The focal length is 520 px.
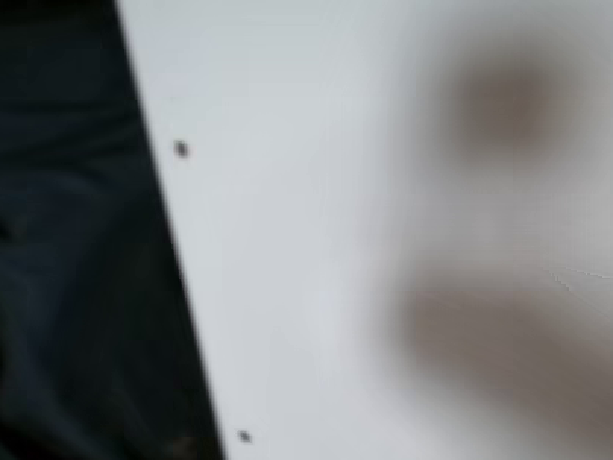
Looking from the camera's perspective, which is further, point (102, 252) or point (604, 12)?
point (102, 252)

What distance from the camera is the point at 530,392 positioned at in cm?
17.9

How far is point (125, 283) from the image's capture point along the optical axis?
34.2 cm

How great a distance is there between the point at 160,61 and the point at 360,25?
3.57 inches

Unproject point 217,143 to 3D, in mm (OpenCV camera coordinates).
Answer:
(-36, -35, 221)

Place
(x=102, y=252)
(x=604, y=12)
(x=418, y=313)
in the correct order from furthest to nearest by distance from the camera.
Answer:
(x=102, y=252) > (x=418, y=313) > (x=604, y=12)

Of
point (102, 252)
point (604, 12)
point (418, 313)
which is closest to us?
point (604, 12)

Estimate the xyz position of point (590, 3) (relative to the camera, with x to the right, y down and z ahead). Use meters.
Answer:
(0.074, -0.058, 0.140)

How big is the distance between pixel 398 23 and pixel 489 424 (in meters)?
0.143

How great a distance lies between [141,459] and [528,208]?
14.47 inches

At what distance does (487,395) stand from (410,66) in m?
0.118

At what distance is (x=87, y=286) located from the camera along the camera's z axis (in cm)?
34.5

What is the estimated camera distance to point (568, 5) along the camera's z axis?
143 mm

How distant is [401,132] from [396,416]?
11.6cm

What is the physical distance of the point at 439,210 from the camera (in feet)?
0.585

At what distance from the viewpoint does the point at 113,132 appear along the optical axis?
298mm

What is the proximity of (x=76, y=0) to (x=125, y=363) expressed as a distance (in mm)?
229

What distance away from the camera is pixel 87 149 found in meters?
0.305

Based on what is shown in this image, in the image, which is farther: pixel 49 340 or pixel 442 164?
pixel 49 340

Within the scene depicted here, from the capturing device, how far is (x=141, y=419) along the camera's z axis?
0.391 m

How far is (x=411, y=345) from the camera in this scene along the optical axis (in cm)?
19.9

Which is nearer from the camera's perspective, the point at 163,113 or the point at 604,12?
the point at 604,12

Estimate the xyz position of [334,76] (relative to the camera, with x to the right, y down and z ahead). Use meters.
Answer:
(0.010, -0.052, 0.185)
